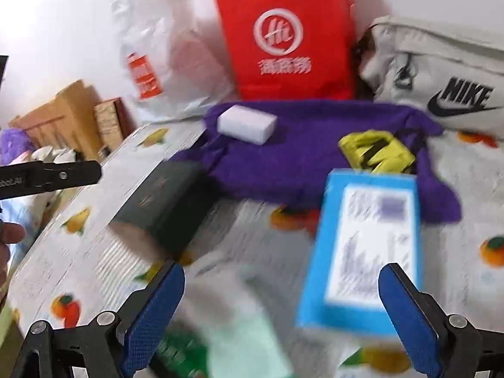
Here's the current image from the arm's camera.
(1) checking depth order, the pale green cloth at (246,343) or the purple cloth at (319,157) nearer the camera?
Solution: the pale green cloth
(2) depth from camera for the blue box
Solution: about 7.6 in
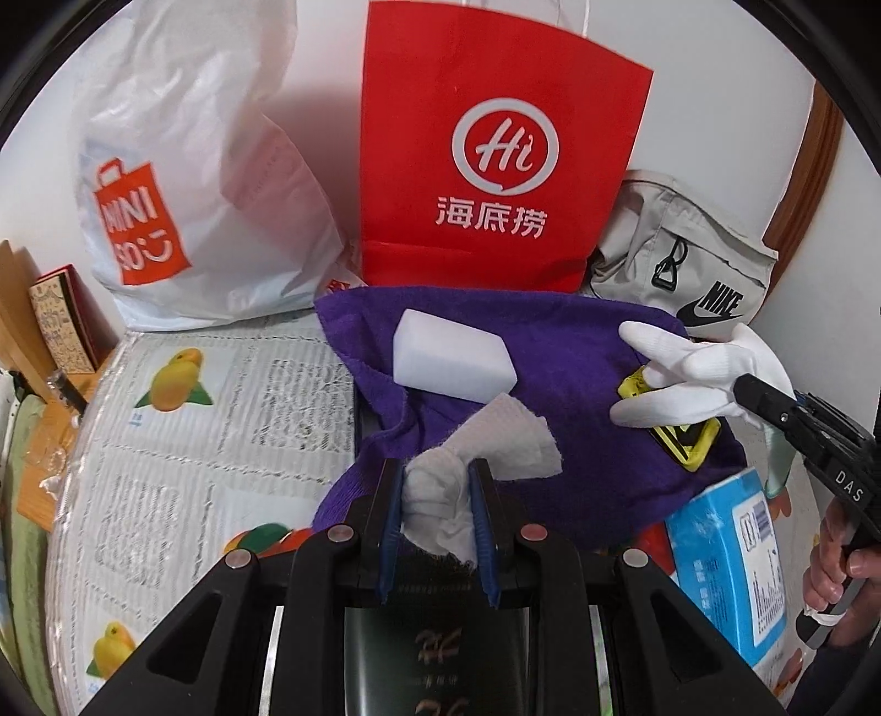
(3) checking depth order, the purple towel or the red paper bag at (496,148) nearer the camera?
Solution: the red paper bag
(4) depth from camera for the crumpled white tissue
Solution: about 5.5 in
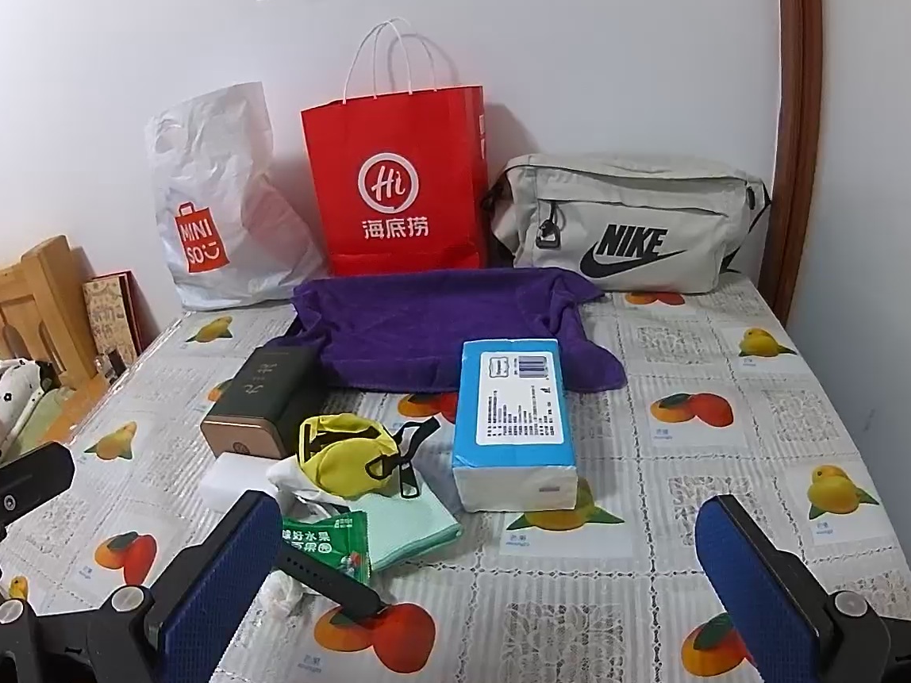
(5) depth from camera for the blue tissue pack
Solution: about 14.5 in
